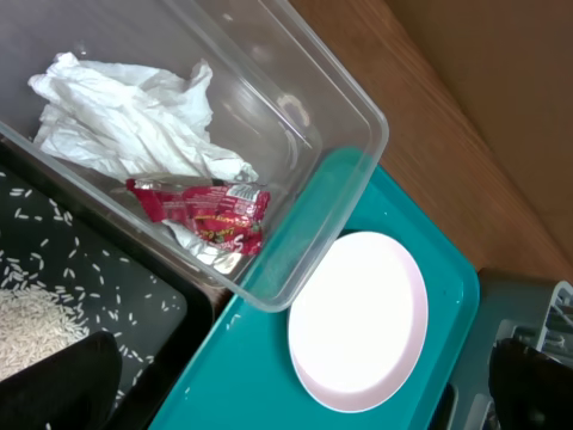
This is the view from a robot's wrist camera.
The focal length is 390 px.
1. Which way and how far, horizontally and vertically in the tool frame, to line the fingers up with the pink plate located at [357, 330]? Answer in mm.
54 millimetres right / 226 millimetres down.
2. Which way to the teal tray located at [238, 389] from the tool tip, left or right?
Left.
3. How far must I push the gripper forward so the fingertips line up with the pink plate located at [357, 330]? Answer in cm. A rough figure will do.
26 centimetres.
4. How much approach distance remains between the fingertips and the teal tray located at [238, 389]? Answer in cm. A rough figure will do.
18 centimetres.
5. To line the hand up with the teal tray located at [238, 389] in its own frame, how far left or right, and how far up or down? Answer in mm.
63 millimetres left / 226 millimetres down.
